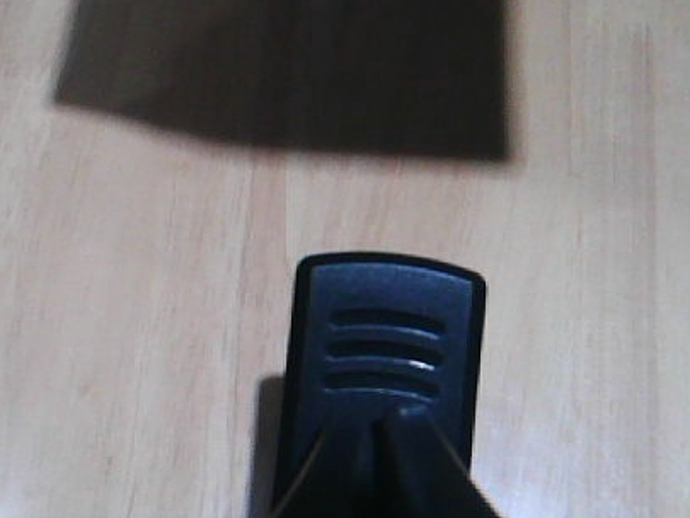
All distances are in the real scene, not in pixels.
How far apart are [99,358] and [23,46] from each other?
0.10 meters

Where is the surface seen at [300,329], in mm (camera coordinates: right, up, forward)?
(-7, -11, 126)

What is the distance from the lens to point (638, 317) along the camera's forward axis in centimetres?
22.5

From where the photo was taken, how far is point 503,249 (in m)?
0.23

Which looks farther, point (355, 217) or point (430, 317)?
point (355, 217)

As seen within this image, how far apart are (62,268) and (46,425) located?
0.04 meters

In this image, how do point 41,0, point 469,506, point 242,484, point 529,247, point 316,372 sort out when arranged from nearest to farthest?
point 469,506, point 316,372, point 242,484, point 529,247, point 41,0

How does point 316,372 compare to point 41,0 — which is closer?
point 316,372

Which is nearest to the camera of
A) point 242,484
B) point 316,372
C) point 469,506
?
point 469,506

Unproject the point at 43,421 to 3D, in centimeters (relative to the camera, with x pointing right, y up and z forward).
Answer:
(-7.5, -4.1, 21.7)

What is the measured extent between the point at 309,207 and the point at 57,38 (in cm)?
9.1

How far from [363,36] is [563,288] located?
98 mm

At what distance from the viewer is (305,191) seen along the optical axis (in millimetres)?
239

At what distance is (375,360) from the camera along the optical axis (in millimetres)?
126

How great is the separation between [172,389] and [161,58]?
0.322ft

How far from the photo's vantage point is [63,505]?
0.685 feet

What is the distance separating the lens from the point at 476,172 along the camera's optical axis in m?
0.24

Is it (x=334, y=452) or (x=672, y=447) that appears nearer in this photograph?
(x=334, y=452)

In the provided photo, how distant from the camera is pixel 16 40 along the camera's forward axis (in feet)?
0.83

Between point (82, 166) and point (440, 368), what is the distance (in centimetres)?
14.9

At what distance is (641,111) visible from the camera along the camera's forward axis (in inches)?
9.80

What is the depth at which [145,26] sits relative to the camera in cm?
25.6

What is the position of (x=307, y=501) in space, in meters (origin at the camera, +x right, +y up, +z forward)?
(-0.004, -0.026, 0.091)
